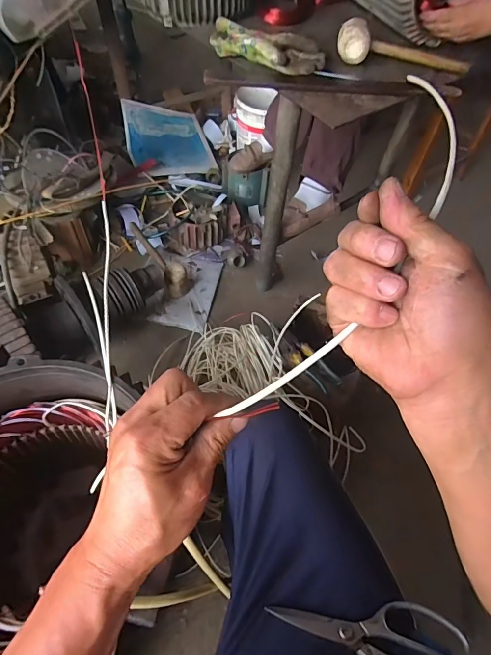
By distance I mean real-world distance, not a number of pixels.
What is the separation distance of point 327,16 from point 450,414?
3.556ft

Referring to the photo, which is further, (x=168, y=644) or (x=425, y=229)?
(x=168, y=644)

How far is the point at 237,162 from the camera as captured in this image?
1348mm

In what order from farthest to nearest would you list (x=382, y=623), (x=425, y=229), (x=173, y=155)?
(x=173, y=155) > (x=382, y=623) > (x=425, y=229)

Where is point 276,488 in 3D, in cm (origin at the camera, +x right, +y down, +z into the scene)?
(3.8, 19.4, 47.2)

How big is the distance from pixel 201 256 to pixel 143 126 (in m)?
0.578

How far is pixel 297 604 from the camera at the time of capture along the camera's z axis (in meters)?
0.429

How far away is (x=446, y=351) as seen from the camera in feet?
0.682

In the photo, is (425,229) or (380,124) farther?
(380,124)

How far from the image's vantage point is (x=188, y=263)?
1.305 m

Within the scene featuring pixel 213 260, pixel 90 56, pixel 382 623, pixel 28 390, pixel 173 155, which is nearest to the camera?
pixel 382 623

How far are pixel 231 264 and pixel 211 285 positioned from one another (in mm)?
105

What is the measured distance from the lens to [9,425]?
598 millimetres

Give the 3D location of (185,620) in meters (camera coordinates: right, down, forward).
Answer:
(-0.116, 0.563, 0.751)

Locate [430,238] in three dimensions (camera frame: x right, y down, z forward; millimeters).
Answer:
(102, -49, 214)

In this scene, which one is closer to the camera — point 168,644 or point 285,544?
point 285,544

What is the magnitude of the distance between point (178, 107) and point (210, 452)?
179.5 centimetres

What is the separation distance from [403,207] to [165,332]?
0.972m

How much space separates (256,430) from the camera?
49.3cm

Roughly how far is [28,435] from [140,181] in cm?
105.8

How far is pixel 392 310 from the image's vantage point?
232 mm

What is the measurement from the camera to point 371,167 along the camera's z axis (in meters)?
1.222

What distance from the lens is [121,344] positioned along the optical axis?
1.089 m
